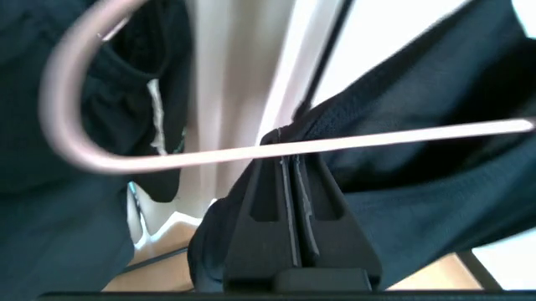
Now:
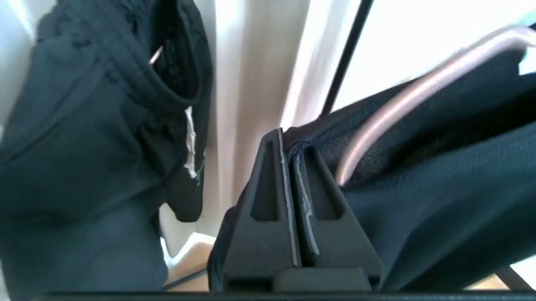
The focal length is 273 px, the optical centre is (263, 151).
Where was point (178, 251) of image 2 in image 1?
[158, 229]
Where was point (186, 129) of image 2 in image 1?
[151, 105]
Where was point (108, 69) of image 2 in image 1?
[43, 30]
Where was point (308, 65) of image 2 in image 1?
[296, 47]
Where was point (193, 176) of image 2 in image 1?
[164, 155]
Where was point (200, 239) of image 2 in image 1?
[181, 219]
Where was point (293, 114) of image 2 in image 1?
[279, 97]
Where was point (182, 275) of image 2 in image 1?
[160, 252]
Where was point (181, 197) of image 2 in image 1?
[150, 176]
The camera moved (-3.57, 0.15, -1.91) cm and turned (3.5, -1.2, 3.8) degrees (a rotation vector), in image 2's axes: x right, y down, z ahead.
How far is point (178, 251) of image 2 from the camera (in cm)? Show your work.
Match in image 1: (158, 229)
Lens distortion: small
With the camera's turn undone = (158, 229) rotated by (-3.5, 1.2, -3.8) degrees = (168, 253)
Parallax in x = 168 - 178 = -10 px
Pixels from centre = 168 - 263 = -95 px
Depth = (focal length * move right - pixels from centre * move ahead) / parallax = (273 * (-3.57) - (-95) * (-1.91)) / (-10) = (-974.61 - 181.45) / (-10) = -1156.06 / (-10) = 115.6 cm
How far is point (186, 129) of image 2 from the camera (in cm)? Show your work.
Match in image 1: (151, 105)
Lens distortion: small
With the camera's turn undone = (151, 105) rotated by (-3.5, 1.2, -3.8) degrees = (156, 129)
Parallax in x = 156 - 186 = -30 px
Pixels from centre = 156 - 263 = -107 px
Depth = (focal length * move right - pixels from centre * move ahead) / parallax = (273 * (-3.57) - (-107) * (-1.91)) / (-30) = (-974.61 - 204.37) / (-30) = -1178.98 / (-30) = 39.3 cm
